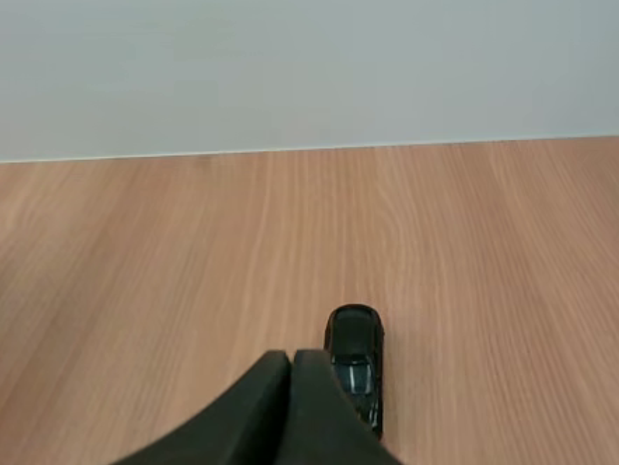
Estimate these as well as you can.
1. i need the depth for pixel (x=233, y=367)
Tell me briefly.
That's 10.5 inches.
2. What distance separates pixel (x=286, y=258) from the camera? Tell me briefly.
Roughly 12.7 inches from the viewpoint.
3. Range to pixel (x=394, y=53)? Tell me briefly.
It's 14.5 inches away.
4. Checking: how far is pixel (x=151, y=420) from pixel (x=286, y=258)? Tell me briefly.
I'd say 4.6 inches.
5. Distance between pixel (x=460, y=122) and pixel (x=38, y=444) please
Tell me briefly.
They're about 12.8 inches apart.
